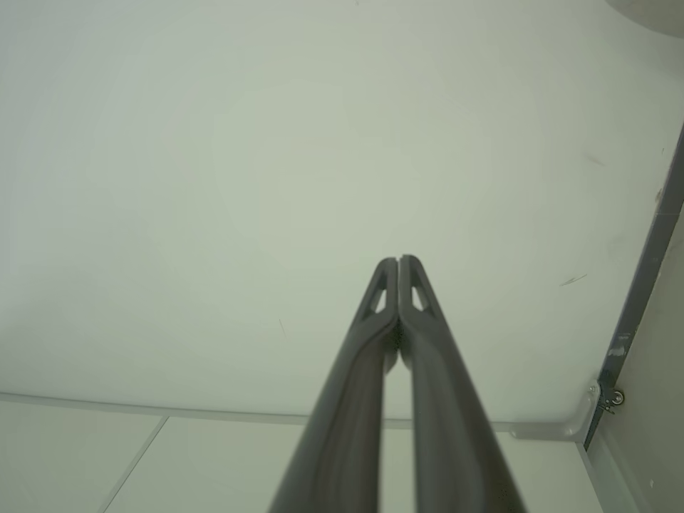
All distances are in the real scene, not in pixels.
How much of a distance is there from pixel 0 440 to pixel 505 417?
1.48 meters

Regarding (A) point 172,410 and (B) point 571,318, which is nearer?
(B) point 571,318

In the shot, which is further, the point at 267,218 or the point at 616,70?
the point at 267,218

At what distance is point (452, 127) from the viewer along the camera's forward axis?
25.39 inches

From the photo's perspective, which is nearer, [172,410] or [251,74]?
[251,74]

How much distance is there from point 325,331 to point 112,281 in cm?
52.8

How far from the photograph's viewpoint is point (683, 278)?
0.63 meters

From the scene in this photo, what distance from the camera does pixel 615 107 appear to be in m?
0.59

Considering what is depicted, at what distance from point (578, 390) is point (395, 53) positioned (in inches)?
38.13

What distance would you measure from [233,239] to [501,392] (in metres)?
0.83

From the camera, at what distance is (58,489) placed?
2.955ft

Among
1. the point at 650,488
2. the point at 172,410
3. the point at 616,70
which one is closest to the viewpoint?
the point at 616,70

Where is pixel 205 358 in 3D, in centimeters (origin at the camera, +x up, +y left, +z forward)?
(-28.3, 37.3, 100.0)

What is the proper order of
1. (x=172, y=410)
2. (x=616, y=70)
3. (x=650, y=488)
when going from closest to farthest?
1. (x=616, y=70)
2. (x=650, y=488)
3. (x=172, y=410)

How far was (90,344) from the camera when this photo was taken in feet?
3.37

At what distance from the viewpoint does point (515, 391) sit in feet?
3.08

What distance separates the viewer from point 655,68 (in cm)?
55.1

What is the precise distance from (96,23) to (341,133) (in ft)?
1.45

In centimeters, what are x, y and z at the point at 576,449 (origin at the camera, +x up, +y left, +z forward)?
(-55.5, -67.3, 90.3)

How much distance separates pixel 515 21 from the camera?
21.93 inches

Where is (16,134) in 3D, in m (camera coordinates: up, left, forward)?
(0.239, 0.639, 0.763)

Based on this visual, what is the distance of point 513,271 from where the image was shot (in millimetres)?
766

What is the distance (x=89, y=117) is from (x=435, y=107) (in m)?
0.65
